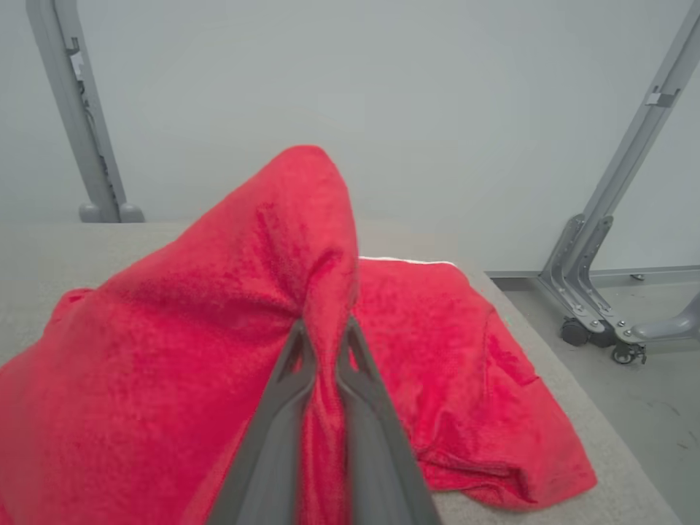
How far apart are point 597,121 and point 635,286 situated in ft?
1.408

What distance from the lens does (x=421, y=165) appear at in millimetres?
745

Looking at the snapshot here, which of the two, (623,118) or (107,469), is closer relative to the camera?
(107,469)

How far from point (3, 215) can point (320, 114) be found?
2.077 feet

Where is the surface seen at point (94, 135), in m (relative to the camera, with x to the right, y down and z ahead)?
(-0.444, -0.222, 0.595)

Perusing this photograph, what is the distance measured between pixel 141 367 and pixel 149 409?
14mm

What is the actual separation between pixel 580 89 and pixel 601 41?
76 millimetres

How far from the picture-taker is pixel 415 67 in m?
0.639

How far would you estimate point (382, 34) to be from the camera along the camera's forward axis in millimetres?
601

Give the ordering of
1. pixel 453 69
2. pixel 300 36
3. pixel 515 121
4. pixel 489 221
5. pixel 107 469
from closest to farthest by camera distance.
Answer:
pixel 107 469, pixel 300 36, pixel 453 69, pixel 515 121, pixel 489 221

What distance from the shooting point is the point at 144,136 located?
610 mm

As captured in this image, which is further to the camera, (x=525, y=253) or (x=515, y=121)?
(x=525, y=253)

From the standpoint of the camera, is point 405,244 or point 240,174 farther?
point 240,174

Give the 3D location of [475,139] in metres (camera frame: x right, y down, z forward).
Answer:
(0.236, -0.235, 0.734)

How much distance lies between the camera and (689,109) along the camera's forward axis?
2.447 ft

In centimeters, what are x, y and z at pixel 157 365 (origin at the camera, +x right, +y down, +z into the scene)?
(-6.5, 3.4, 11.2)

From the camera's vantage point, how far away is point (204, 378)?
111mm

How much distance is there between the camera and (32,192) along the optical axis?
0.616m

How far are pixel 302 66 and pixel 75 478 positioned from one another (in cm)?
63.4

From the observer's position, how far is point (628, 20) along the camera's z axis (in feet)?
2.146

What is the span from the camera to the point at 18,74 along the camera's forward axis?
0.518 meters

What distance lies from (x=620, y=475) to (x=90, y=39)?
772 mm

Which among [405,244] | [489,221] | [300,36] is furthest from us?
[489,221]
